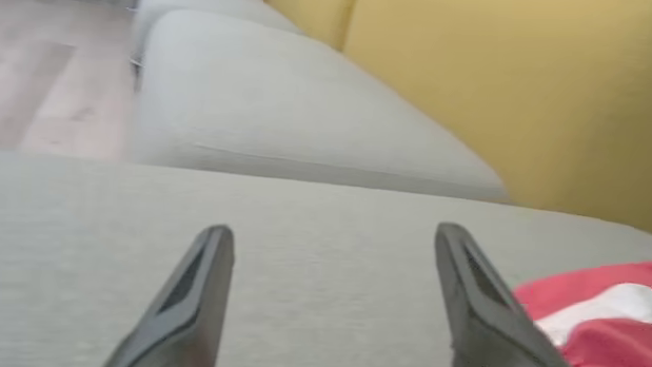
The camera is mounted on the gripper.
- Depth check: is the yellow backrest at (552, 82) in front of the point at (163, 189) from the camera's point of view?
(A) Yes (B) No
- B
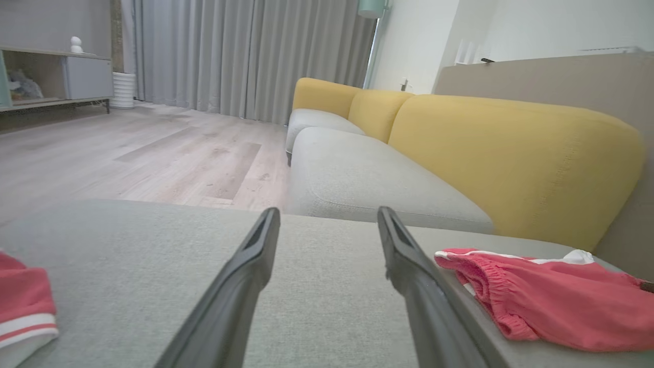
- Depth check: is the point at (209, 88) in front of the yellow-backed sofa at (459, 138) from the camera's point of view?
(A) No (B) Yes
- A
